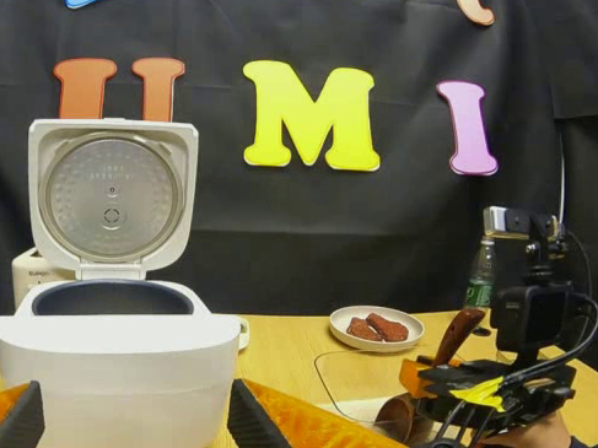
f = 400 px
1. The rice cooker @ (117,378) is how far from the camera?
10.2 inches
2. Let me know the depth of the spot at (373,388).
21.4 inches
3. Quick one: depth of the spot at (341,12)?
36.5 inches
4. distance from camera to the spot at (278,16)?
35.1 inches
5. Looking at this photo, would you say the spot at (262,26) is nearer to the camera than the spot at (120,368)?
Nope
6. Distance, the spot at (120,368) to the rice cooker @ (117,378)?
0.5 inches
